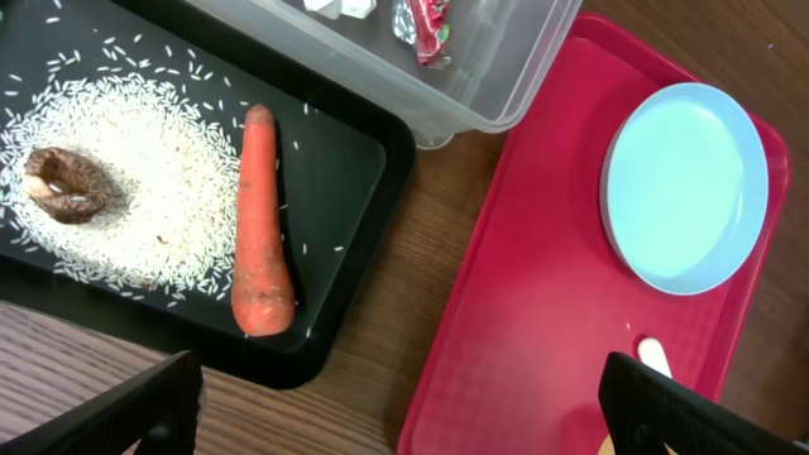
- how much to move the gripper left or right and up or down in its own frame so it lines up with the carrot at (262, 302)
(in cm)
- Move the gripper 8.5cm to the left and 7.6cm down.
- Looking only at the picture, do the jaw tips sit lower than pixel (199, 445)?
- No.
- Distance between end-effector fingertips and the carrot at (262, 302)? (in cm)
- roughly 17.3cm
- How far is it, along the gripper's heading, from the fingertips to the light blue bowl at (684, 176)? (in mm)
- 290mm in the pointing direction.
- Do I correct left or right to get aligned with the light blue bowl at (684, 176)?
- For the light blue bowl at (684, 176), it's right.
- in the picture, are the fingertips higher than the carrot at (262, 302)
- No.
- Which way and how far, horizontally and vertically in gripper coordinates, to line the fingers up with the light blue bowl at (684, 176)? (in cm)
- Go 25.8cm to the right and 5.0cm down.
